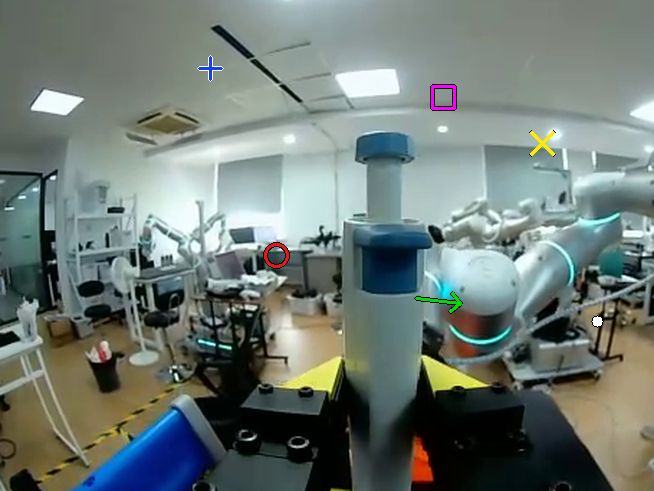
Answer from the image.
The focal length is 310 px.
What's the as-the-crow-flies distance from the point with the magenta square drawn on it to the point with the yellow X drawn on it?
approximately 2.47 m
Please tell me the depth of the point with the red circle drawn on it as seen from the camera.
approximately 5.64 m
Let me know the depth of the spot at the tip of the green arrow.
approximately 0.35 m
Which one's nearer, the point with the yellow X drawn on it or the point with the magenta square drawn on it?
the point with the magenta square drawn on it
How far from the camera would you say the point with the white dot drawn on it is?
approximately 2.29 m
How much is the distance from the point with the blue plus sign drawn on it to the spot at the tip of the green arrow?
approximately 2.87 m
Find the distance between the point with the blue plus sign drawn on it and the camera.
approximately 2.31 m
